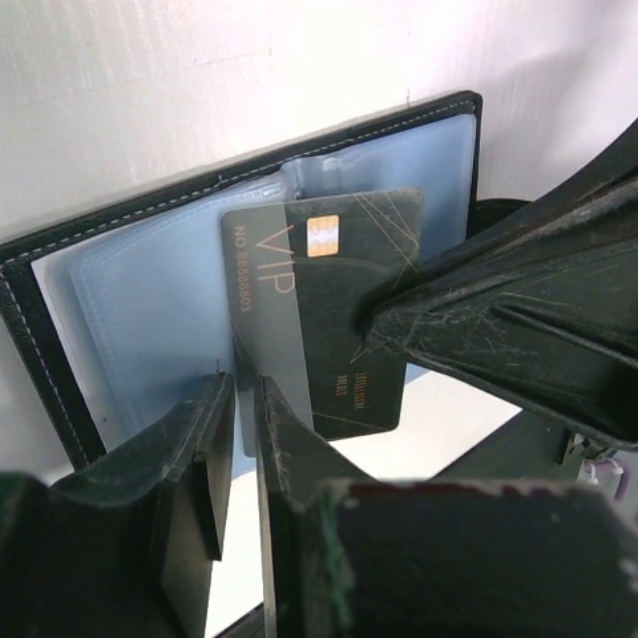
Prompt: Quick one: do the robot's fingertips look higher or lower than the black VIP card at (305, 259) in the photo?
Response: Lower.

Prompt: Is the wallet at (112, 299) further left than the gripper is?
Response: Yep.

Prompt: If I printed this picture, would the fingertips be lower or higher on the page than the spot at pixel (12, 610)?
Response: Higher.

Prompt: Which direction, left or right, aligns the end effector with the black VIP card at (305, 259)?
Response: Right.

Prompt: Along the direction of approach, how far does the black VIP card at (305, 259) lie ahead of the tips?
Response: 21 mm.

